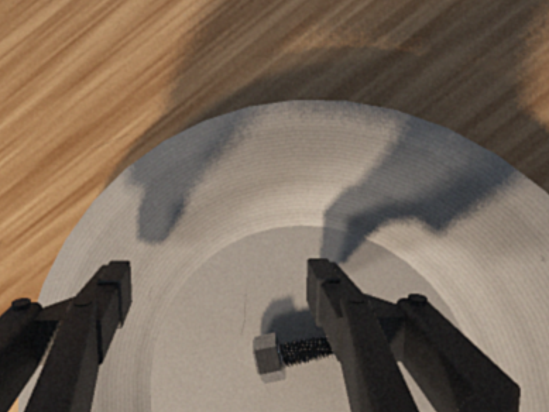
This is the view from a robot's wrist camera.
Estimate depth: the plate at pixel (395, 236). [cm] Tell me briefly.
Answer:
The plate at pixel (395, 236) sits 17.1 centimetres from the camera.
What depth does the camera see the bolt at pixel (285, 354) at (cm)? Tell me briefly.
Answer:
From where the picture was taken, the bolt at pixel (285, 354) is about 16.2 centimetres away.
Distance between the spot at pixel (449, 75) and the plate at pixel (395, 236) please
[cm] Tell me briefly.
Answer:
Straight-line distance, the spot at pixel (449, 75) to the plate at pixel (395, 236): 6.3 centimetres.
